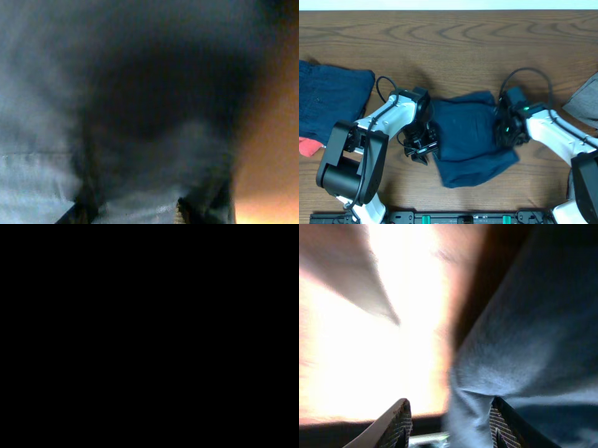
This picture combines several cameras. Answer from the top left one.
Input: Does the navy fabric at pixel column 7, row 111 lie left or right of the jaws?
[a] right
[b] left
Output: b
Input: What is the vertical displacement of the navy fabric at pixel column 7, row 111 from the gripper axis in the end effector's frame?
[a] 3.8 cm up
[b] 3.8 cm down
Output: a
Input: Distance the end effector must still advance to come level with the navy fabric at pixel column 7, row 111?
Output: 2.2 cm.
